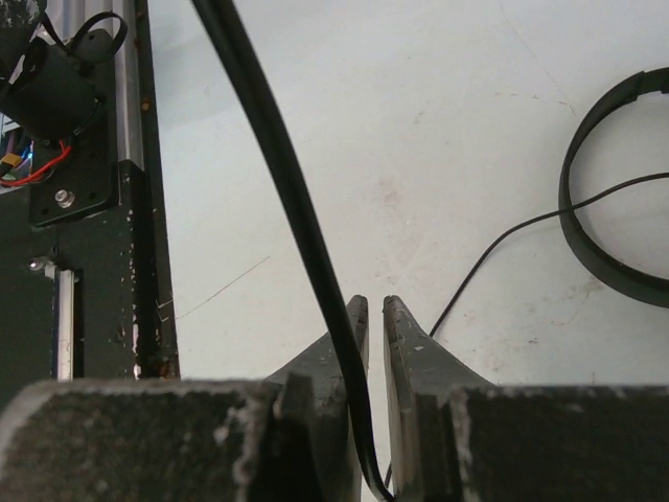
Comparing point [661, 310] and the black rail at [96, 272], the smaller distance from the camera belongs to point [661, 310].
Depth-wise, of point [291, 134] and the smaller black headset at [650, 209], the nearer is the smaller black headset at [650, 209].
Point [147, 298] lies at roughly 33.6 centimeters from the camera.
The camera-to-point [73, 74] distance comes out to 37.6 centimeters.
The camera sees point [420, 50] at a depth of 35.9 centimeters.
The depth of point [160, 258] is 34.7 centimeters.
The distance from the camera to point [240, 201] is 34.4 centimeters.
